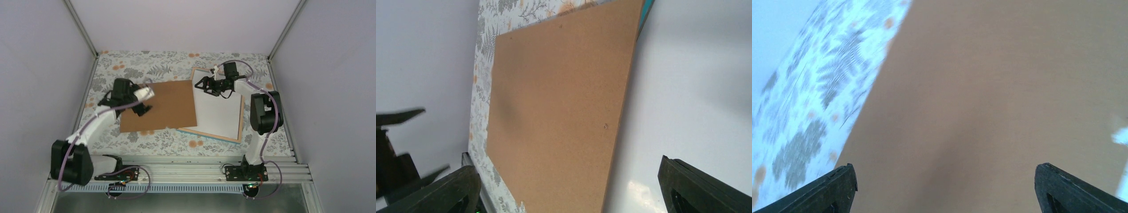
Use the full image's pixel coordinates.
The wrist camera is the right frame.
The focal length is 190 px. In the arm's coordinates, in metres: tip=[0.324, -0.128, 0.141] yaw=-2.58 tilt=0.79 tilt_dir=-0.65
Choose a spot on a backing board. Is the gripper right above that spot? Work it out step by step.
Backing board: pixel (982, 97)
Where the gripper would land: (984, 169)
Gap right in the picture ≈ 0.004 m
Gap up in the picture ≈ 0.084 m
Picture right, in the arm's axes = (cos(yaw), sin(yaw)) = (cos(-2.58), sin(-2.58)) = (-0.846, -0.533)
Picture up, in the arm's axes = (-sin(yaw), cos(yaw)) = (0.533, -0.846)
Move = gap right × picture right + gap up × picture up = 0.004 × (-0.846, -0.533) + 0.084 × (0.533, -0.846) = (0.041, -0.073) m
Target = tip + move = (0.324, -0.128) + (0.041, -0.073) = (0.365, -0.201) m
Distance to move = √(0.041² + (-0.073)²) = 0.084 m
Lined up (within 0.02 m)? 0.084 ≥ 0.02, so no
